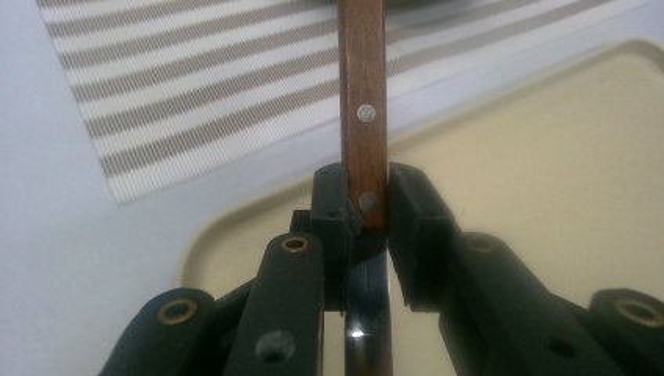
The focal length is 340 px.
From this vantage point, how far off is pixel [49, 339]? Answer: Roughly 135 mm.
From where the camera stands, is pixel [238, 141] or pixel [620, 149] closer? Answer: Pixel [238, 141].
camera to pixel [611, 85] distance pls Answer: Roughly 251 mm.
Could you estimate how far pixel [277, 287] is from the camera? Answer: Roughly 60 mm.
